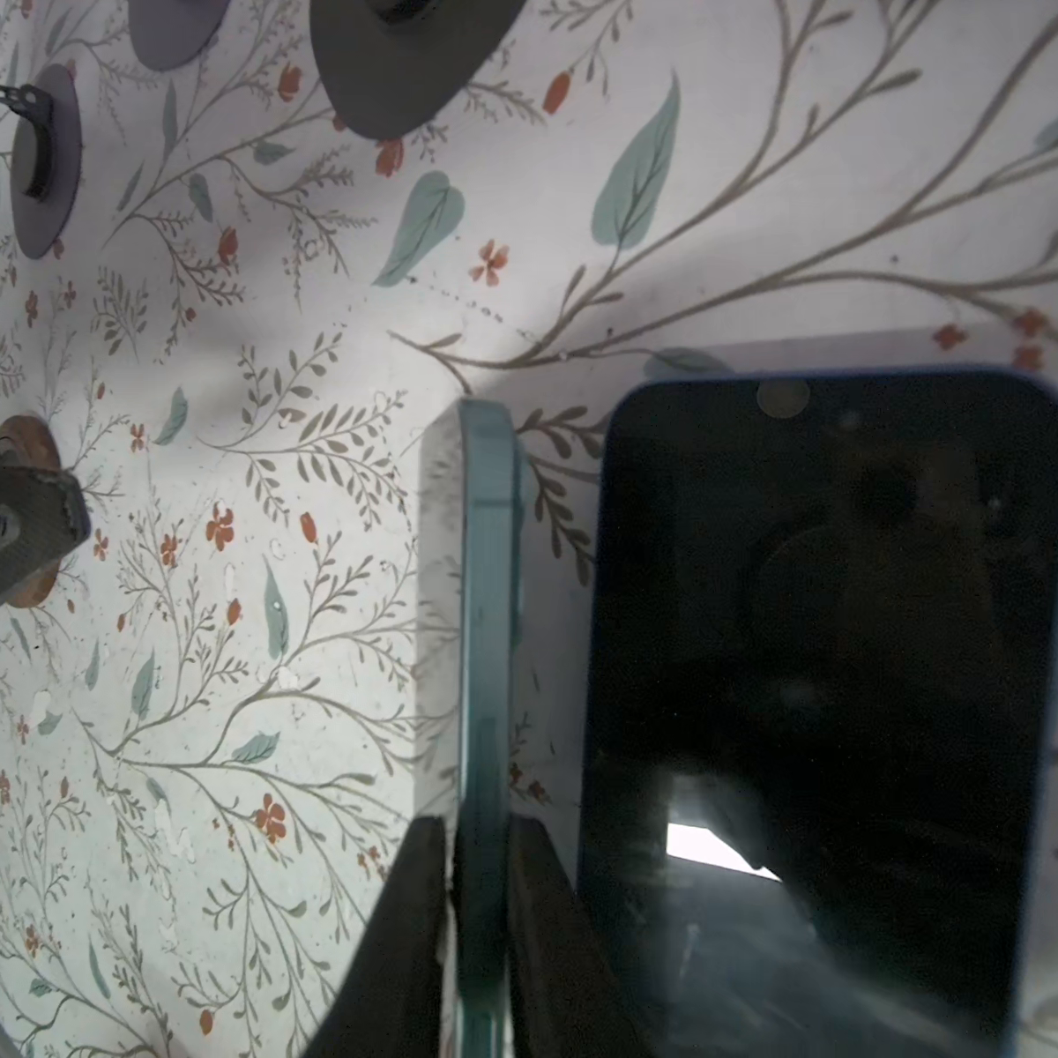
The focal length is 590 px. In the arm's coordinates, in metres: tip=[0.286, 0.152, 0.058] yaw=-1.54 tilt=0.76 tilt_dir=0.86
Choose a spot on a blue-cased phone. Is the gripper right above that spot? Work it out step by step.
Blue-cased phone: pixel (826, 642)
Going straight down, the gripper lands at: (583, 775)
Offset right in the image ≈ 0.045 m
Offset up in the image ≈ 0.032 m
Image right, in the arm's axes = (cos(yaw), sin(yaw)) = (cos(-1.54), sin(-1.54)) = (0.031, -1.000)
Image up, in the arm's axes = (-sin(yaw), cos(yaw)) = (1.000, 0.031)
Move = offset right · image right + offset up · image up = 0.045 · (0.031, -1.000) + 0.032 · (1.000, 0.031) = (0.033, -0.044) m
New position = tip + move = (0.286, 0.152) + (0.033, -0.044) = (0.319, 0.108) m
Distance to move = √(0.033² + (-0.044)²) = 0.055 m
Lined up (within 0.02 m)? 0.055 ≥ 0.02, so no
